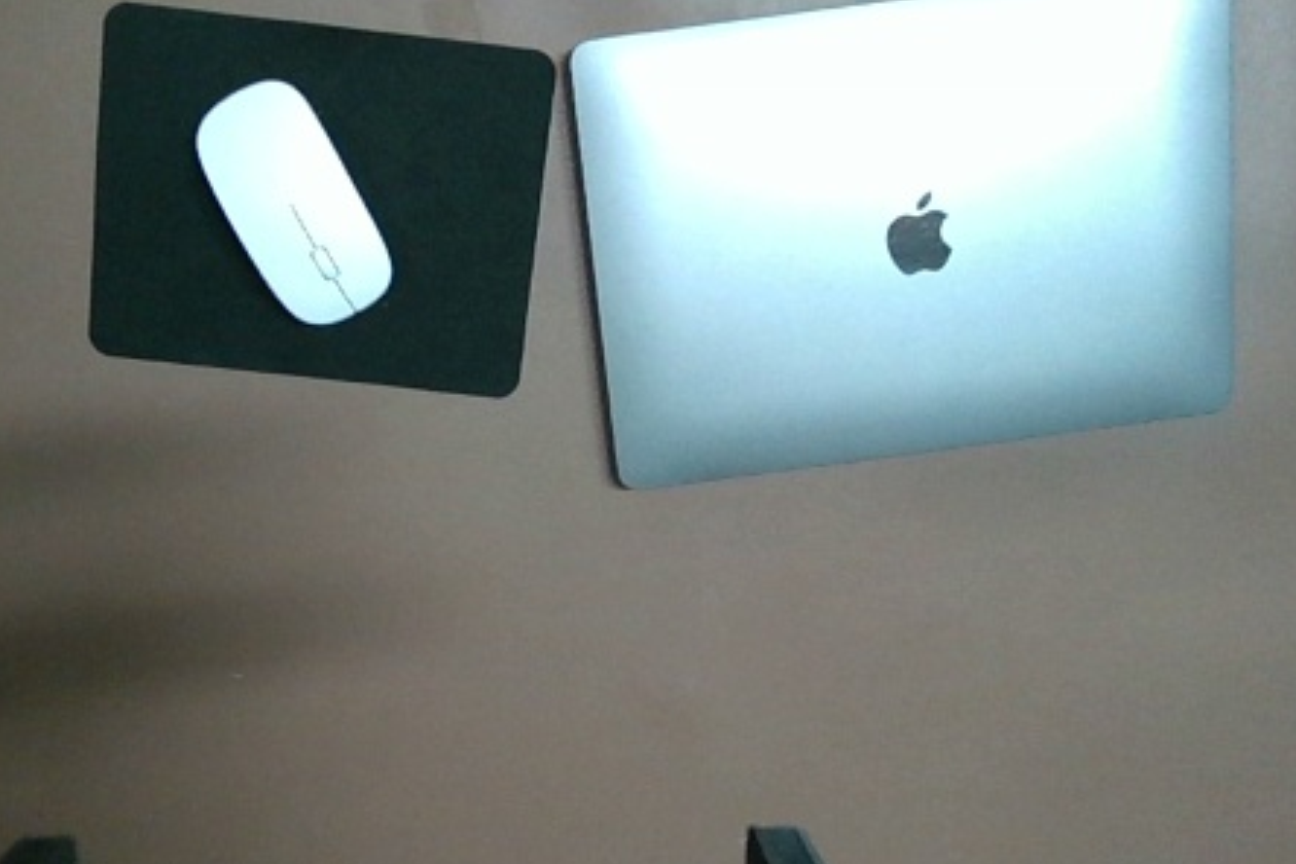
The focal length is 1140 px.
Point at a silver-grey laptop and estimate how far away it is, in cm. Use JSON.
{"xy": [920, 226], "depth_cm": 52.8}
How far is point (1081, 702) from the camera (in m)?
0.58
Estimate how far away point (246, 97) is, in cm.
50.3
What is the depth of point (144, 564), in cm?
56.0
